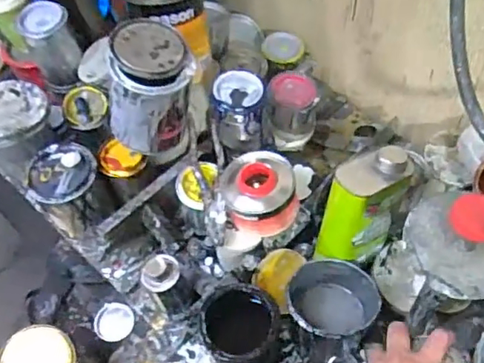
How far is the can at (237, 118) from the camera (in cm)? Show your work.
Endpoints: (238, 69), (234, 155)
True span ~ 11.9 cm
Span in the image = sqrt((238 - 234)**2 + (155 - 69)**2) = 86 px
Focal length ~ 540 px
Distance from the camera = focal length * true span / span in the image = 540 * 11.9 / 86 = 74.7 cm
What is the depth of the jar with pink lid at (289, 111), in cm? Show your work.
Endpoints: (293, 71), (291, 151)
True span ~ 12.1 cm
Span in the image = sqrt((293 - 291)**2 + (151 - 71)**2) = 80 px
Distance from the camera = focal length * true span / span in the image = 540 * 12.1 / 80 = 81.7 cm
